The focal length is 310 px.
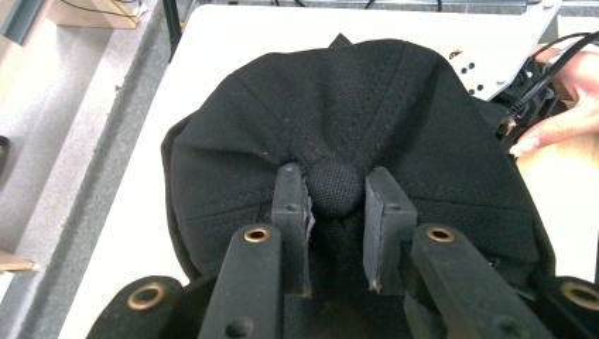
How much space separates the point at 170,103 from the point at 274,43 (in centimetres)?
19.6

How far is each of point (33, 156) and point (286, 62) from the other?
179.4 centimetres

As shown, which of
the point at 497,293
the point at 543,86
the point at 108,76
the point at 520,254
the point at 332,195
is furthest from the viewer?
the point at 108,76

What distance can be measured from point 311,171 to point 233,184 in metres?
0.034

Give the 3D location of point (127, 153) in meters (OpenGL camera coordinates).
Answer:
(-0.745, 0.072, -1.323)

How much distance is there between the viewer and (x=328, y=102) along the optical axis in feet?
0.394

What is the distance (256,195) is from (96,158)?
1507 millimetres

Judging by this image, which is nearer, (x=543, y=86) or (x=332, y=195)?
(x=332, y=195)

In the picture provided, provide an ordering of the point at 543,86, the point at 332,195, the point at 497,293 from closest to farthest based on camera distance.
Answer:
the point at 497,293, the point at 332,195, the point at 543,86

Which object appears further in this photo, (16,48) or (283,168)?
(16,48)

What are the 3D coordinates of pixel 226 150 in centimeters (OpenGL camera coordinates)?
(-2.9, 0.8, -12.1)

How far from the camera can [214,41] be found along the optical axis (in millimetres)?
510

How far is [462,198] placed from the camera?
0.115 m

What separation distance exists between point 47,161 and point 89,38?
2.139ft

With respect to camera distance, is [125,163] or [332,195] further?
[125,163]

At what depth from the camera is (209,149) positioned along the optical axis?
0.126 m

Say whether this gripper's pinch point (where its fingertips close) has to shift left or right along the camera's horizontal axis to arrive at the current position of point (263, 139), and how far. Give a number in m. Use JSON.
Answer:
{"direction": "left", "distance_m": 0.024}

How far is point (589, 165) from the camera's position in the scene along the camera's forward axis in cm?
31.9

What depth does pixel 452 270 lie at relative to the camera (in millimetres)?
61

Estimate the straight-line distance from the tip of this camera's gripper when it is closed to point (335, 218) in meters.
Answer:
0.016

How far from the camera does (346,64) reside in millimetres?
131

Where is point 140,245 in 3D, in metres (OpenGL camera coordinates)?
(-0.233, -0.110, -0.447)

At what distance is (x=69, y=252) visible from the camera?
1.252m

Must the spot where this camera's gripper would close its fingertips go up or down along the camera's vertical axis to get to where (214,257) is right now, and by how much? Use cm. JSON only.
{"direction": "down", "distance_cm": 2.8}

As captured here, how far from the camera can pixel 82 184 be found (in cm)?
131.6

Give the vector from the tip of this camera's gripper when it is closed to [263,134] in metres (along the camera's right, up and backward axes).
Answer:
(-0.024, 0.021, -0.006)

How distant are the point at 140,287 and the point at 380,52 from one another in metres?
0.124
